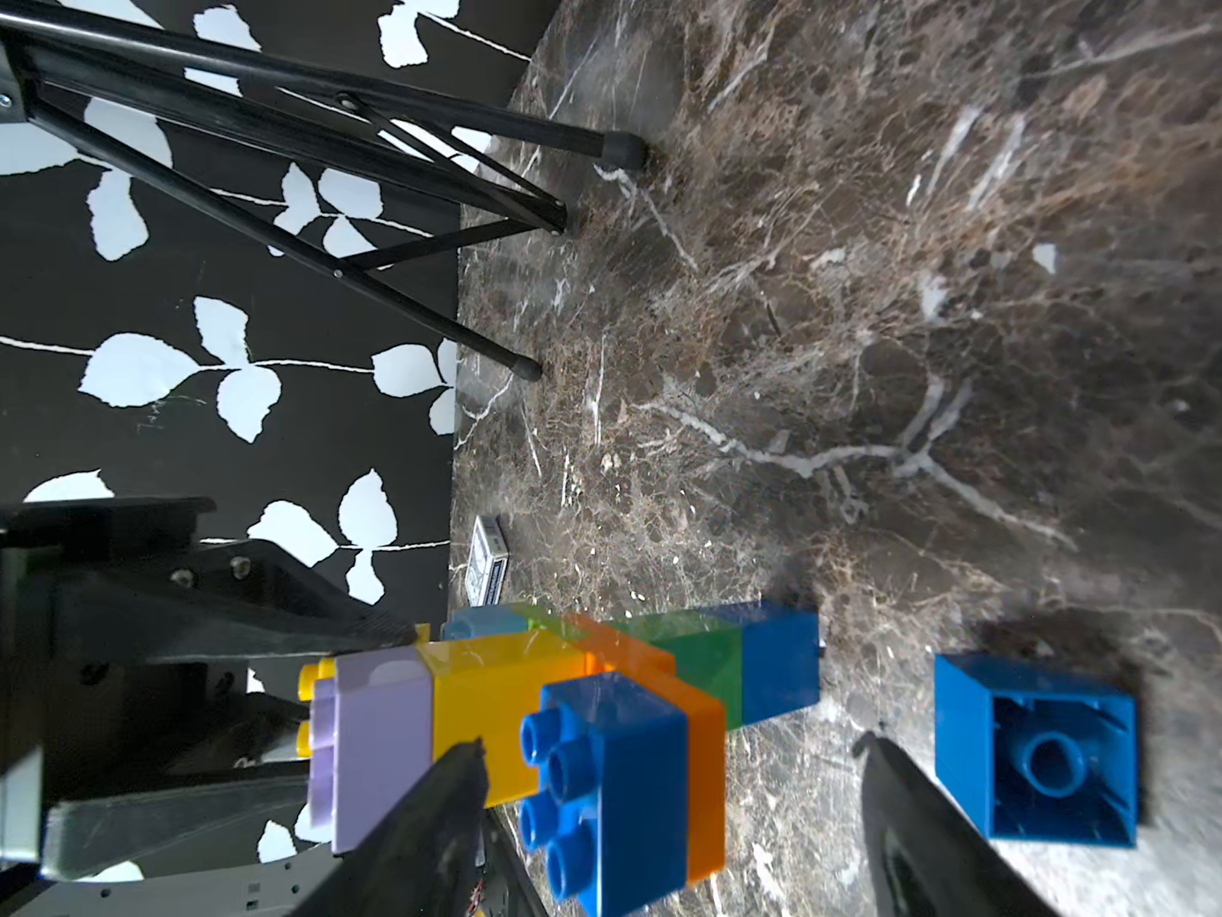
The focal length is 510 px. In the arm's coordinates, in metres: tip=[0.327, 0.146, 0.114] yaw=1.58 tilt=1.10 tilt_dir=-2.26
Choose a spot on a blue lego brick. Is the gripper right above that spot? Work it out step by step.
Blue lego brick: pixel (1033, 730)
Going straight down, the gripper lands at: (666, 765)
Offset right in the image ≈ 0.027 m
Offset up in the image ≈ -0.001 m
Image right, in the arm's axes = (cos(yaw), sin(yaw)) = (cos(1.58), sin(1.58)) = (-0.009, 1.000)
Image up, in the arm's axes = (-sin(yaw), cos(yaw)) = (-1.000, -0.009)
Move = offset right · image right + offset up · image up = 0.027 · (-0.009, 1.000) + (-0.001) · (-1.000, -0.009) = (0.001, 0.027) m
Target = tip + move = (0.327, 0.146) + (0.001, 0.027) = (0.328, 0.173) m
Distance to move = √(0.001² + 0.027²) = 0.027 m
Lined up (within 0.02 m)? 0.027 ≥ 0.02, so no
